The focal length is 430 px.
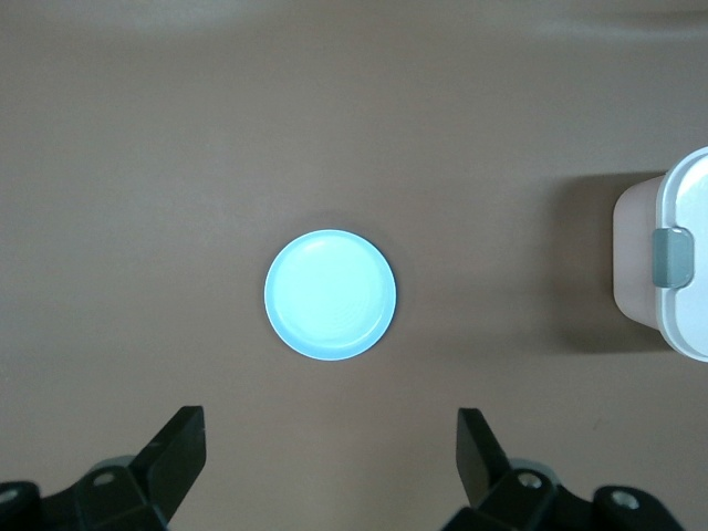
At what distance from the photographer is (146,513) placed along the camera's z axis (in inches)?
3.38

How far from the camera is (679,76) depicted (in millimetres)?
589

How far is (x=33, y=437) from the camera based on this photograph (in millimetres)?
644

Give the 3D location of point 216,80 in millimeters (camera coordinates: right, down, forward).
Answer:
(-199, -268, 601)

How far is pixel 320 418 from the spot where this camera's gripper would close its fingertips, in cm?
49.8

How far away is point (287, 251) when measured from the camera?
60.4 cm

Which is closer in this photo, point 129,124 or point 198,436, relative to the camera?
point 198,436

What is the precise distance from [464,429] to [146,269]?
0.594 metres

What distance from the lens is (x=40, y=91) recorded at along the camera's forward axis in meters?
0.606

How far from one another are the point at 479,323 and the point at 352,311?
7.28 inches

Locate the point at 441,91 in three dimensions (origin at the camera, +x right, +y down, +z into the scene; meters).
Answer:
(0.118, -0.250, 0.597)

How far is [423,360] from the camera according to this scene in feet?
2.052

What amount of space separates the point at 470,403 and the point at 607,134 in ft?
1.409

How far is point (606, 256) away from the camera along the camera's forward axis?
23.98 inches

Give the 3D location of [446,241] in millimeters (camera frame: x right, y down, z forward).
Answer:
(127, -41, 612)

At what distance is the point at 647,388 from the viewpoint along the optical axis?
622mm

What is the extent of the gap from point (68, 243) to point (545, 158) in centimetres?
69.9

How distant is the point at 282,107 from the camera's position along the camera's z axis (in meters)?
0.602

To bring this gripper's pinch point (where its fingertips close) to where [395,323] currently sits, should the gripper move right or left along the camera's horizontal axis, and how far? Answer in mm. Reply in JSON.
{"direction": "right", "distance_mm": 65}

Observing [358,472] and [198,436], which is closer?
[198,436]

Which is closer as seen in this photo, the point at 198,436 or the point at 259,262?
the point at 198,436

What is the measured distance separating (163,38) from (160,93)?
3.01 inches

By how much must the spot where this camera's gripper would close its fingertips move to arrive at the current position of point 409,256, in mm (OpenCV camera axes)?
(85, -82, 451)

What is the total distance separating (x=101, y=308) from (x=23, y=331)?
124mm

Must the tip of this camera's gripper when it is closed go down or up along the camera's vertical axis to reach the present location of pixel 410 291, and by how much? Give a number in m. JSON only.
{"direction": "up", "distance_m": 0.032}
